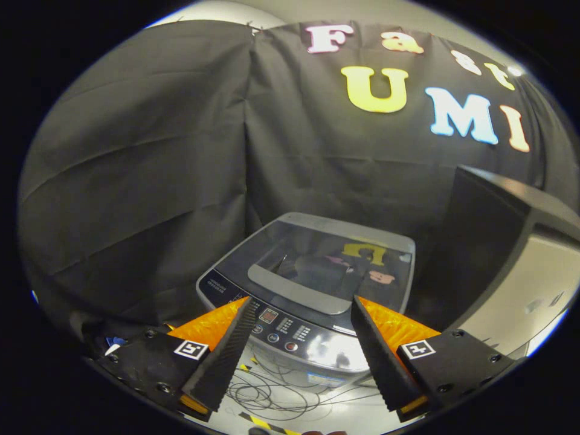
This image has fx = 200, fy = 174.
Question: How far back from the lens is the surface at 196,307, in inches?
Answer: approximately 29.4 inches

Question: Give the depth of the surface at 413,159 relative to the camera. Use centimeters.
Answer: approximately 66.1 centimeters

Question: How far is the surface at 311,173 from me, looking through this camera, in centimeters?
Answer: approximately 84.7 centimeters

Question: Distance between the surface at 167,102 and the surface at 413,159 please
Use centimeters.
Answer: approximately 99.3 centimeters

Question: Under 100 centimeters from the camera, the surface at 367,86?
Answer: yep

